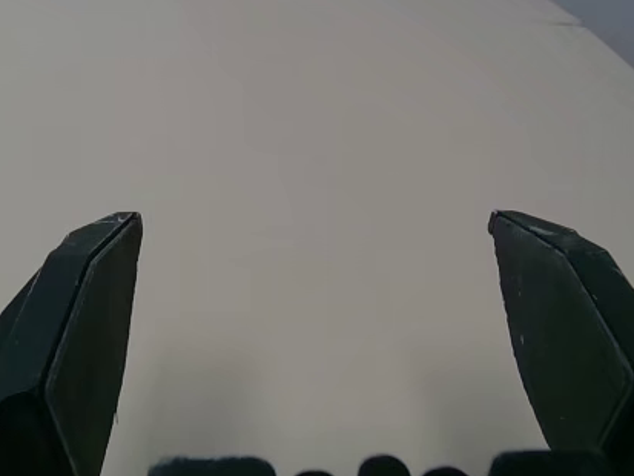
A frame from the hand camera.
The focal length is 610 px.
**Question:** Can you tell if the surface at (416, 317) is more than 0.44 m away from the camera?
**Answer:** nope

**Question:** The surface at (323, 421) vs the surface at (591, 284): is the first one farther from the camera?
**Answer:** yep

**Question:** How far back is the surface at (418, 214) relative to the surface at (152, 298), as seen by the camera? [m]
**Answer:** About 0.059 m.

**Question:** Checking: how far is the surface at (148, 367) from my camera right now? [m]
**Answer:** I'd estimate 0.169 m.

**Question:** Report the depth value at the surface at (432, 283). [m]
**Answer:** I'd estimate 0.217 m.

